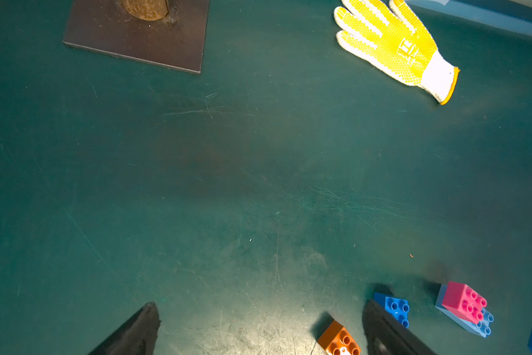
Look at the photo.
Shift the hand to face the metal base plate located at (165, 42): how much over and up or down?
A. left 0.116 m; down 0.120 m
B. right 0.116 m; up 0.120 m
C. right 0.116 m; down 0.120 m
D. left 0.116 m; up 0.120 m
D. left 0.116 m; up 0.120 m
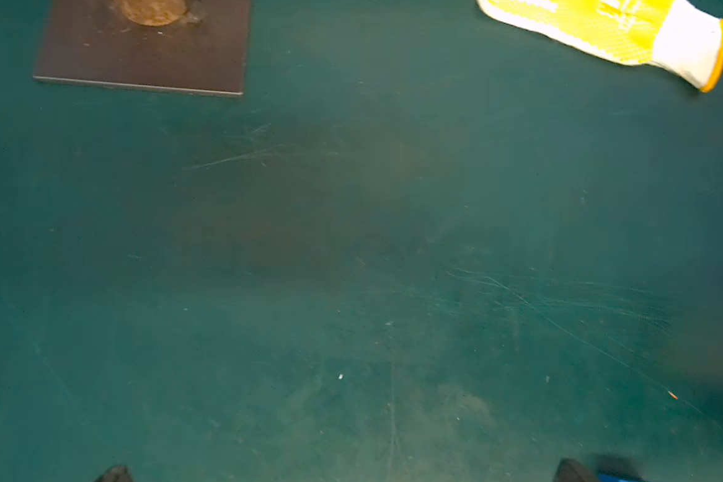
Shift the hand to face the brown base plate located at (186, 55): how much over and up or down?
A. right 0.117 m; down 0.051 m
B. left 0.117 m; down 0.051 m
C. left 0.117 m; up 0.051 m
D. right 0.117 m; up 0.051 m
C. left 0.117 m; up 0.051 m
